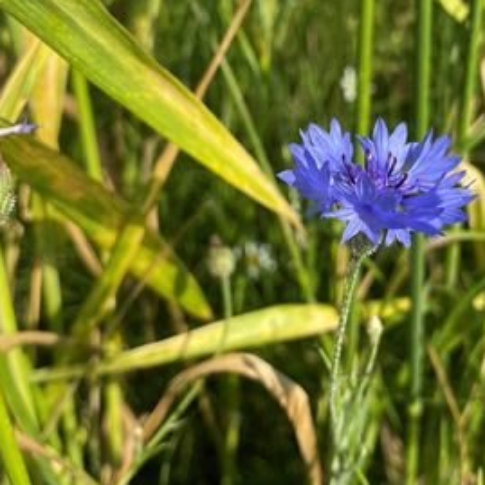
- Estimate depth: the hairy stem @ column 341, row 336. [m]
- Roughly 0.431 meters.
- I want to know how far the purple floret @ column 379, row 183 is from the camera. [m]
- Roughly 0.425 meters.
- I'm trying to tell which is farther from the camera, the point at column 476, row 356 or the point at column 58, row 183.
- The point at column 476, row 356.
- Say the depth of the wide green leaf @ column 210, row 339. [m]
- Roughly 0.531 meters.
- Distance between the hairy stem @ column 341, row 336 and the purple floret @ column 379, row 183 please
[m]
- Roughly 0.033 meters.
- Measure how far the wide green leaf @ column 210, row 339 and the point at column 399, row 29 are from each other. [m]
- Roughly 0.189 meters.
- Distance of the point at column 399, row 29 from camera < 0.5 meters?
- No.
